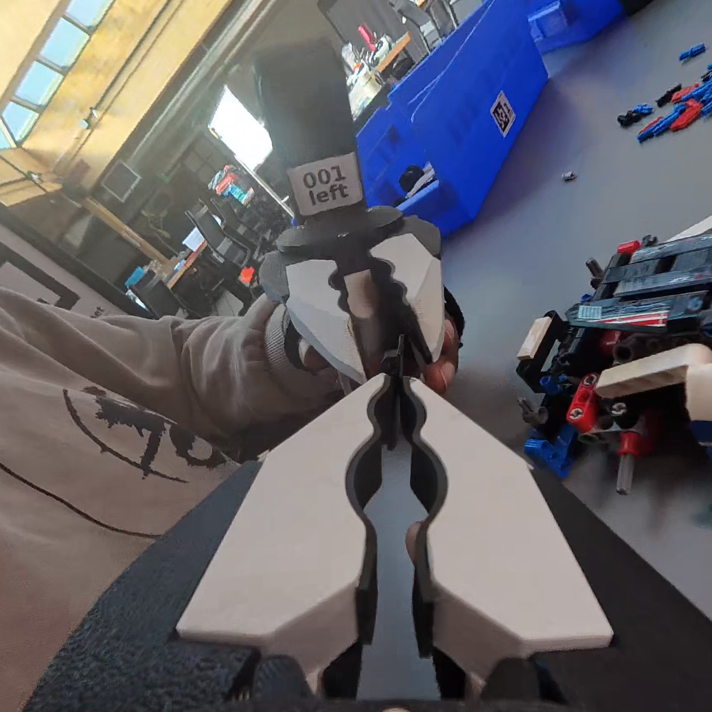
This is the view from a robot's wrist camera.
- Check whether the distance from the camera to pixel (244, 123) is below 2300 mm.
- no
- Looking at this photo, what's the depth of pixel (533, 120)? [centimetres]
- 50.7 cm
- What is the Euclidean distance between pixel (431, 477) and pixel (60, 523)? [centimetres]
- 24.2 cm
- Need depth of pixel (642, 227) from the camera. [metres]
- 0.252 m
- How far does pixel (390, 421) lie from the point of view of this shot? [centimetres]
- 12.9 cm
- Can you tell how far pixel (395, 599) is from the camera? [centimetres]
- 19.9 cm
